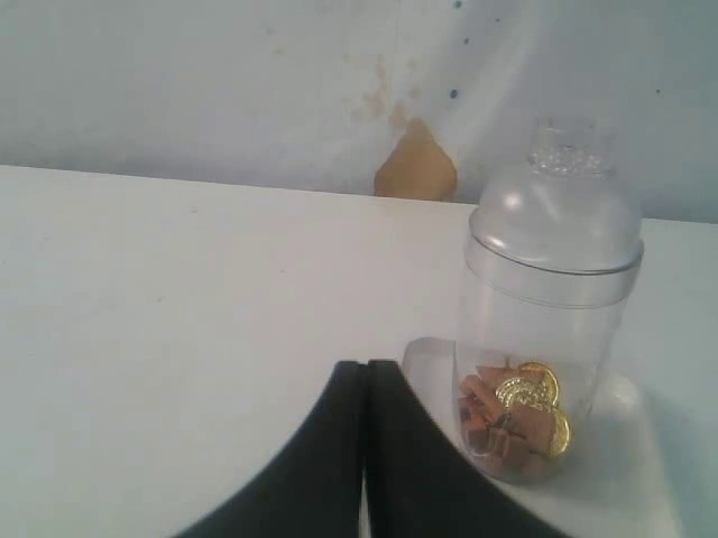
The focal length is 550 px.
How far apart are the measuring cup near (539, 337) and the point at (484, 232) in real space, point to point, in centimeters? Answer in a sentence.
The measuring cup near (539, 337) and the point at (484, 232) are 6.2 centimeters apart.
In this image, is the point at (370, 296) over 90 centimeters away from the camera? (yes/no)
No.
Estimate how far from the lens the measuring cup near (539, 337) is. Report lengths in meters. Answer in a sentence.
Seen from the camera, the measuring cup near (539, 337) lies at a depth of 0.284 meters.
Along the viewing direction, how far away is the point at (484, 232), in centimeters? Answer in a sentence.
From where the picture was taken, the point at (484, 232) is about 27.5 centimeters away.
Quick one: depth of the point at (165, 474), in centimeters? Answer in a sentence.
Along the camera's viewing axis, the point at (165, 474) is 33.3 centimeters out.
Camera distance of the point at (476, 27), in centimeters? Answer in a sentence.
The distance between the lens and the point at (476, 27) is 64.2 centimeters.
